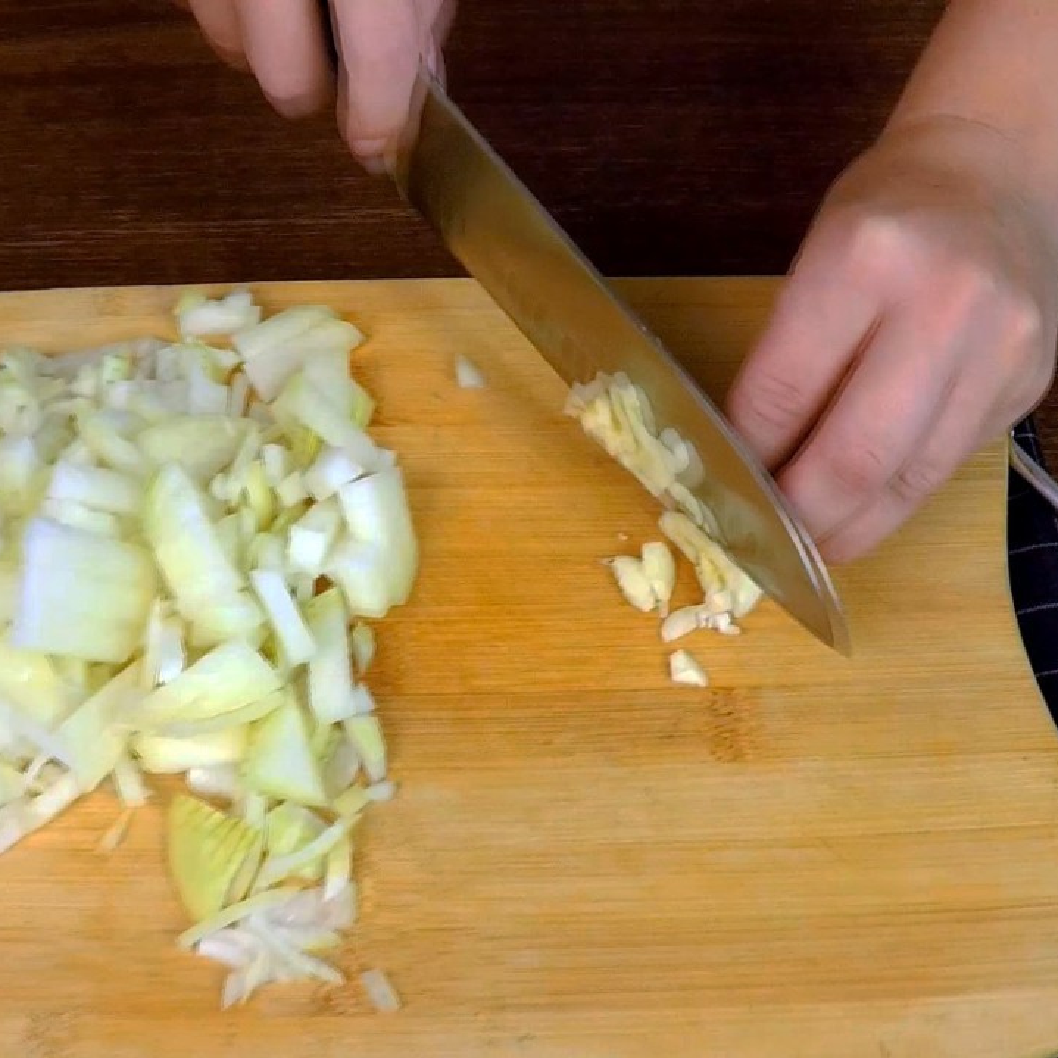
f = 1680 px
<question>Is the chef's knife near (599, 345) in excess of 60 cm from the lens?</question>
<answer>No</answer>
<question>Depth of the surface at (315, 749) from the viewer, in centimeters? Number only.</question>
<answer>40</answer>
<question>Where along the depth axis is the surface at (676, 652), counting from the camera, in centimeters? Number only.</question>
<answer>42</answer>
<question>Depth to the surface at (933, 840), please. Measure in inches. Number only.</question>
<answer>15</answer>
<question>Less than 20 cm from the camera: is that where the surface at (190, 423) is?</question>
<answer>No</answer>
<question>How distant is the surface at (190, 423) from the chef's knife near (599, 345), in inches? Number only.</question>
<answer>4</answer>
